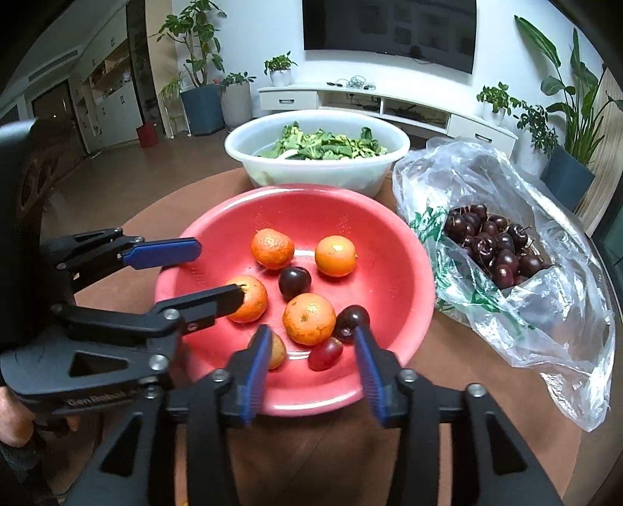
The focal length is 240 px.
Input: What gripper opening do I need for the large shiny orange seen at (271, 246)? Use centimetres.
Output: About 3.9 centimetres, judging by the image.
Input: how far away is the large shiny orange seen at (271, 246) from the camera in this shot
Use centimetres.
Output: Maybe 20.0 centimetres.
